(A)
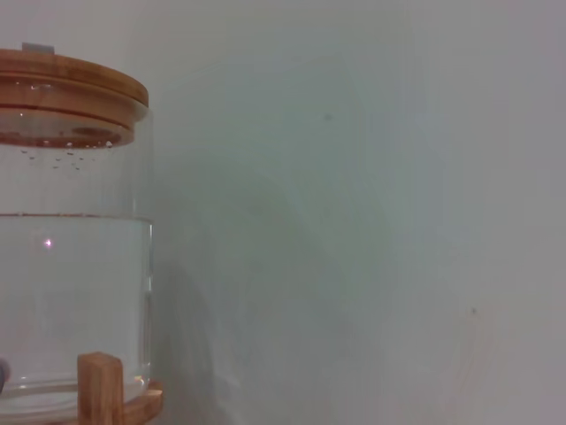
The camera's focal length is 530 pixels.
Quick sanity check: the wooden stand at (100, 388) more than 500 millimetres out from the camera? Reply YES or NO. NO
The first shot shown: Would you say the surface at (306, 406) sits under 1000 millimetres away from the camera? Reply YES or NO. YES
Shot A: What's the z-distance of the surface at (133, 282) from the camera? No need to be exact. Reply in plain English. Somewhere near 362 millimetres.
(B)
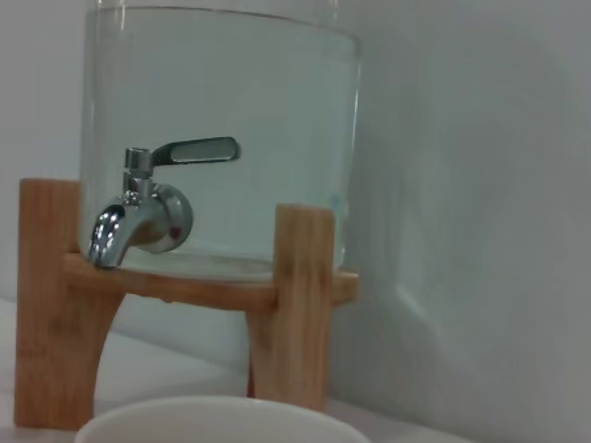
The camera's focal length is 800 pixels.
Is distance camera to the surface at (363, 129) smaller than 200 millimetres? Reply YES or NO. NO
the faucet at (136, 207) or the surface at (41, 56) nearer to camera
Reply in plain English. The faucet at (136, 207) is nearer.
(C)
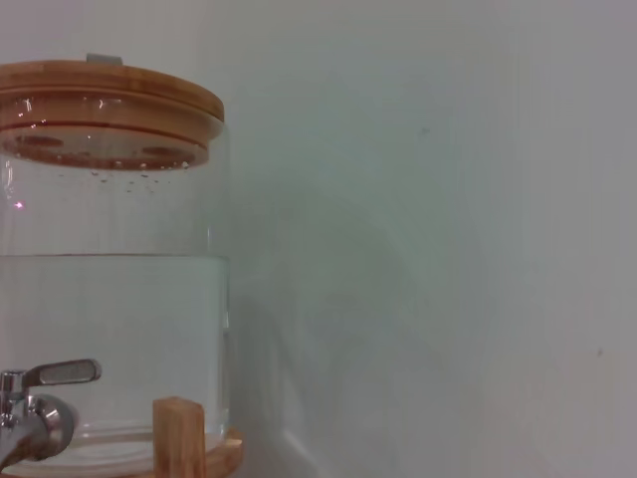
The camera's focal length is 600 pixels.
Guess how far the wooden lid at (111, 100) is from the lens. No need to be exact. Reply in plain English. It's roughly 317 millimetres from the lens.
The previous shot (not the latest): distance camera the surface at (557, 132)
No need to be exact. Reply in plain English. Around 465 millimetres.
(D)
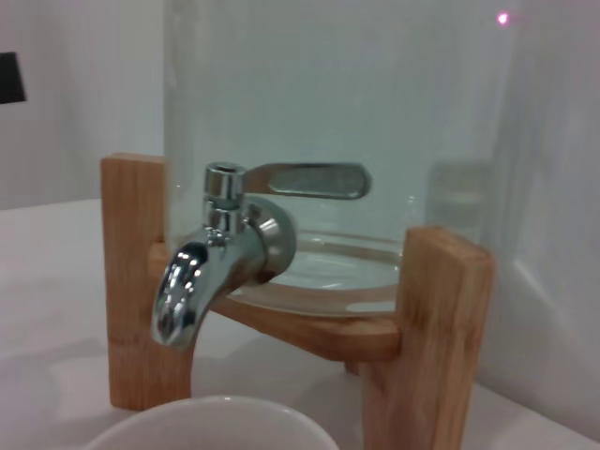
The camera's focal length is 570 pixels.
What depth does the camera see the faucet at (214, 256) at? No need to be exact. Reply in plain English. 189 millimetres from the camera.
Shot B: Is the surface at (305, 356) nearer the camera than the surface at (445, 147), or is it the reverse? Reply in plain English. That would be the surface at (305, 356).
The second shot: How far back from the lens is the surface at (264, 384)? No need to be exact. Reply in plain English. Somewhere near 403 millimetres.
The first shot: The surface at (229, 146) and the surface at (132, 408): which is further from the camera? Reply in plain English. The surface at (229, 146) is the more distant one.
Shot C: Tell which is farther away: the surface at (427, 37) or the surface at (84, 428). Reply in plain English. The surface at (427, 37) is deeper.
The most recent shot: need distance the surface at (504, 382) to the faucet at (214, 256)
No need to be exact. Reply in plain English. About 265 millimetres, straight-line.
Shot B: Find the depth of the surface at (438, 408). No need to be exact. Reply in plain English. Maybe 520 millimetres.
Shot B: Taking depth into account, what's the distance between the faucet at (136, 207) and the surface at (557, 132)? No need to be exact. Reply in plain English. It comes to 249 millimetres.
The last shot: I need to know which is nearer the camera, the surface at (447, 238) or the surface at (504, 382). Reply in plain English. The surface at (447, 238).
